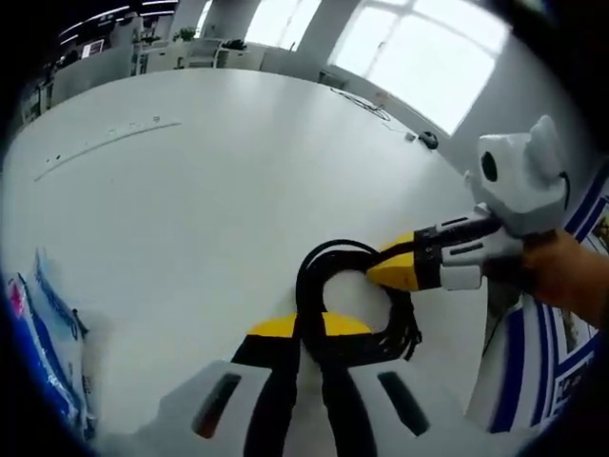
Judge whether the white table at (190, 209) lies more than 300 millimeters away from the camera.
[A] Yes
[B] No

[B] No

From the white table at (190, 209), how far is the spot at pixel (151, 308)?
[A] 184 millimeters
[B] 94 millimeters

[B] 94 millimeters

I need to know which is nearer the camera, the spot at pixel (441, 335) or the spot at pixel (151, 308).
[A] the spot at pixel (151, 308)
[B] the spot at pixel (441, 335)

[A] the spot at pixel (151, 308)

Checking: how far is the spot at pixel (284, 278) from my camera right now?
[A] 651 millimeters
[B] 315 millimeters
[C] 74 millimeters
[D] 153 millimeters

[D] 153 millimeters

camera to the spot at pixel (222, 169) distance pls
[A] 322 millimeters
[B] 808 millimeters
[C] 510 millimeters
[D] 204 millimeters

[D] 204 millimeters

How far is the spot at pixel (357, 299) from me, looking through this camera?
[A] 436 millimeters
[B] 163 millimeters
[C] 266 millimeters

[B] 163 millimeters

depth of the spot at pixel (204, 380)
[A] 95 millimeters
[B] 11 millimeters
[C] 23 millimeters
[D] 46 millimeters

[D] 46 millimeters

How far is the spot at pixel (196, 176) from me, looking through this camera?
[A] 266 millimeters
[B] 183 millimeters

[B] 183 millimeters

